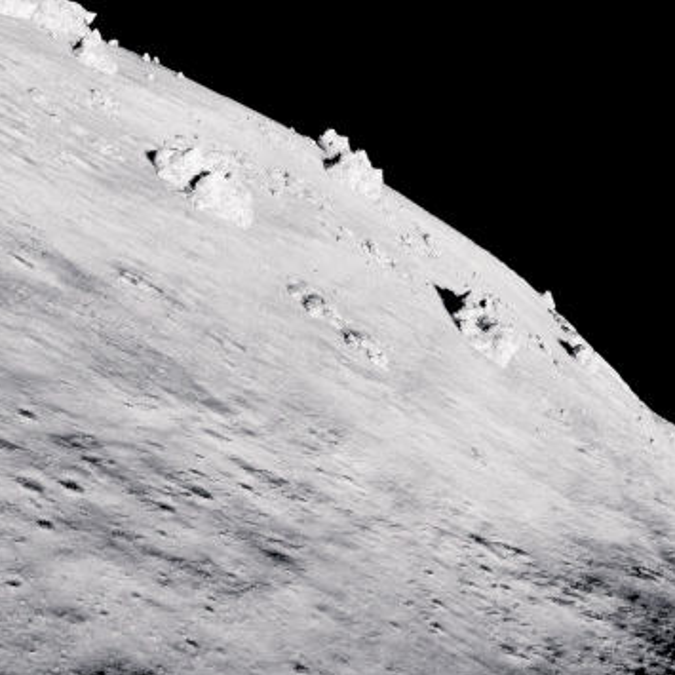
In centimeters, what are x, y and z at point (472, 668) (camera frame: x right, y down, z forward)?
(304, 765, 1642)

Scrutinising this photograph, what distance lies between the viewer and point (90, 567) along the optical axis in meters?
11.1

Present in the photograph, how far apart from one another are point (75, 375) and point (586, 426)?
43306 mm

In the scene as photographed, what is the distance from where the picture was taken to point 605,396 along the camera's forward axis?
2761 inches

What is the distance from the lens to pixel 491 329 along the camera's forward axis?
48.9 metres

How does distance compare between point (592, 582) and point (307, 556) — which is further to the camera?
point (592, 582)

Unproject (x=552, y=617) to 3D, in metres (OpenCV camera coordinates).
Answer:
(6.64, 8.66, 22.20)

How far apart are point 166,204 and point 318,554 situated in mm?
22107

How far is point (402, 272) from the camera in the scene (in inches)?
1977

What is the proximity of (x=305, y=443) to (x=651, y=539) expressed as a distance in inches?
922

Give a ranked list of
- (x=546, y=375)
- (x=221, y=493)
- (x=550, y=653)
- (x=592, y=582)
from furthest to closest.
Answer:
(x=546, y=375), (x=592, y=582), (x=550, y=653), (x=221, y=493)

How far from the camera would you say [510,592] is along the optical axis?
22142 millimetres

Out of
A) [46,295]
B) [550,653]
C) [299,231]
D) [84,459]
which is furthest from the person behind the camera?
[299,231]

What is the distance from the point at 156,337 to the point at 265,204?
24.2 meters

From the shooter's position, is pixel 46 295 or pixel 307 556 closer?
pixel 307 556

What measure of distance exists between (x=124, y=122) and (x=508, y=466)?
105 ft

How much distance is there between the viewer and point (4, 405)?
1326cm

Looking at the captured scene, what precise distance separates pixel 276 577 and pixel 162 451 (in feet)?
13.5

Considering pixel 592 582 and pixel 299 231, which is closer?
pixel 592 582

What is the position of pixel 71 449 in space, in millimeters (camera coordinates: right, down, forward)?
(-6008, 2480, 13565)

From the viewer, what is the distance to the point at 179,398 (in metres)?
18.7

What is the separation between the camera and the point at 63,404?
14.8 metres

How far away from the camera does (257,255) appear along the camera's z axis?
34677mm
